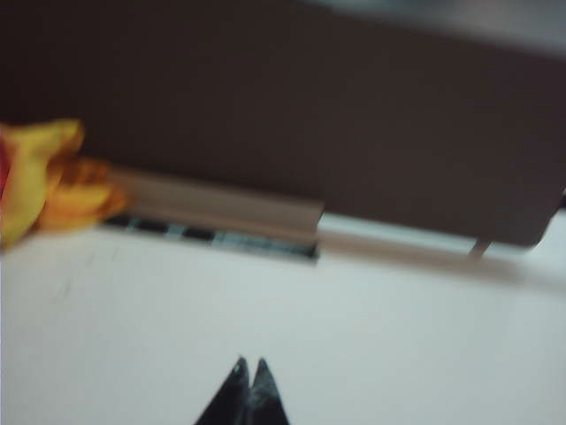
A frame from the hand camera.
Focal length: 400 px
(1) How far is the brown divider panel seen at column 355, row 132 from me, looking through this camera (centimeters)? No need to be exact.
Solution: 66 centimeters from the camera.
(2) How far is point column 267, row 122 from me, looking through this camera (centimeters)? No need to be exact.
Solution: 66 centimeters from the camera.
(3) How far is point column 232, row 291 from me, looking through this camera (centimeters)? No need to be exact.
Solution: 52 centimeters from the camera.
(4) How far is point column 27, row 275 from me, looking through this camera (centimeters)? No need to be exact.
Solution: 48 centimeters from the camera.
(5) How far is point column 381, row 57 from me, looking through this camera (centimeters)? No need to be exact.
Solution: 61 centimeters from the camera.
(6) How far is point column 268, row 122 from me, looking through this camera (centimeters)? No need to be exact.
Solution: 66 centimeters from the camera.
